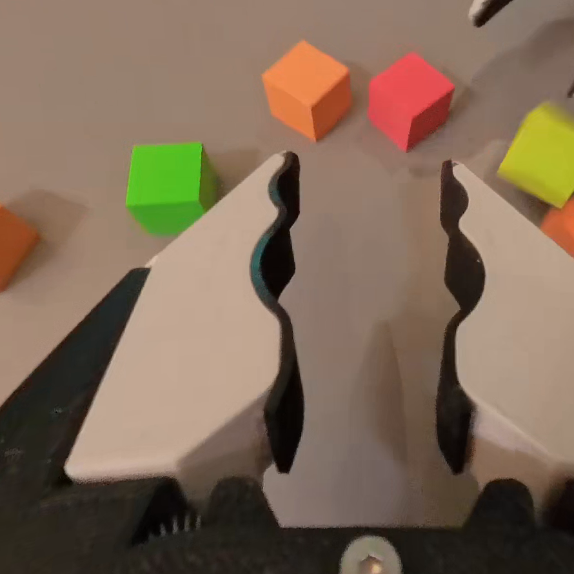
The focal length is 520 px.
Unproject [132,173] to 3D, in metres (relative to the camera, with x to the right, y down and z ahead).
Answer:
(-0.054, -0.044, 0.198)

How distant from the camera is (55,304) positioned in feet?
0.696

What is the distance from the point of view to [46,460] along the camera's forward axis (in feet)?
0.241

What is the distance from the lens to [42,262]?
0.218 m

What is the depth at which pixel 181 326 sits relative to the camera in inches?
3.46

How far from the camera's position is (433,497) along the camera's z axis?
17.4 centimetres

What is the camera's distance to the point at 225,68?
24.0cm

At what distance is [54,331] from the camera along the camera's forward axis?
20.8 centimetres

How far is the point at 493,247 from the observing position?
9.4cm

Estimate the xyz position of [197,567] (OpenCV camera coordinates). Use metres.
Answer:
(-0.008, 0.026, 0.057)

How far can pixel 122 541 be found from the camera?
0.210ft
